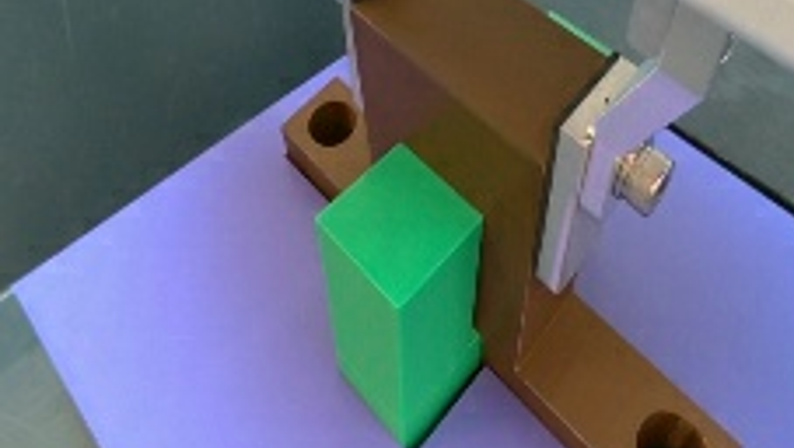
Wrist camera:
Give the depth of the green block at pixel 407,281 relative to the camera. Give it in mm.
About 129 mm.
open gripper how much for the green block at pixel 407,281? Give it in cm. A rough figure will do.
About 4 cm.
